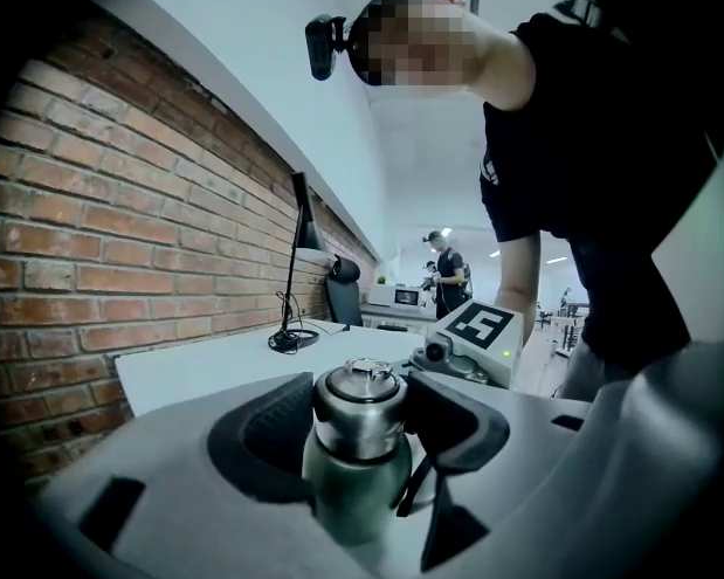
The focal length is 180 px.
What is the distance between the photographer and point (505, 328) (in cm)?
13.7

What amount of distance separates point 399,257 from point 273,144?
3520 mm

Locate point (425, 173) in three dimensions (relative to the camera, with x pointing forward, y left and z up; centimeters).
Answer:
(246.2, -102.1, 188.1)

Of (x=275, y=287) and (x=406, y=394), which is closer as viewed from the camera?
(x=406, y=394)

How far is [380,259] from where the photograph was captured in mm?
2681

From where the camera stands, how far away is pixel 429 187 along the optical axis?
2622mm

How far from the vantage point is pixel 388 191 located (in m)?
2.792

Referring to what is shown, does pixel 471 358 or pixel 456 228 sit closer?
pixel 471 358

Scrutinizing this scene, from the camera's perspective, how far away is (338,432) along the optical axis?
0.088 metres

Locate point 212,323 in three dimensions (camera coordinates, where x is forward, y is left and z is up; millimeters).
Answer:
(435, 453, -103)

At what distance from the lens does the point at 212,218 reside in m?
0.403

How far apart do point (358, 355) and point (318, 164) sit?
0.800 metres

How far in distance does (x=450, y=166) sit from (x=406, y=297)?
7.283 ft

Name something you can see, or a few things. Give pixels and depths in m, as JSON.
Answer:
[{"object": "lid", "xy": [359, 399], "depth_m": 0.090}]

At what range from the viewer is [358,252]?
1.924m

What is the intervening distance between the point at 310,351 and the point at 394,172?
9.941ft

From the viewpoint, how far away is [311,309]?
1047 millimetres

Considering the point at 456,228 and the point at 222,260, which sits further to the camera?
the point at 456,228
